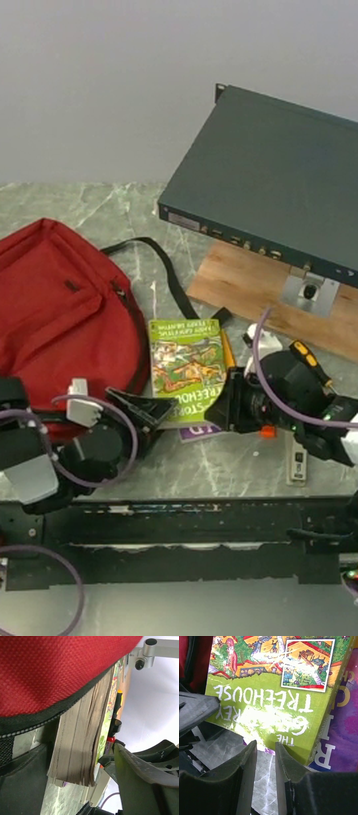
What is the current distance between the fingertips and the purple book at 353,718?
8.0 cm
